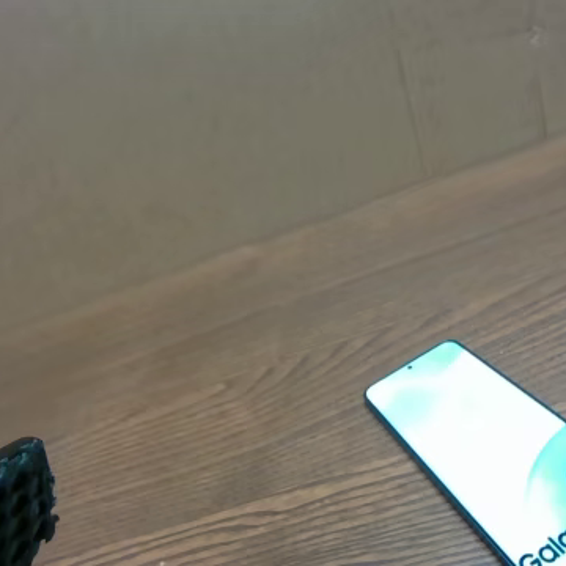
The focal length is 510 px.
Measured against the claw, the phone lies right.
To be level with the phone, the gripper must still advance 13.8 centimeters.
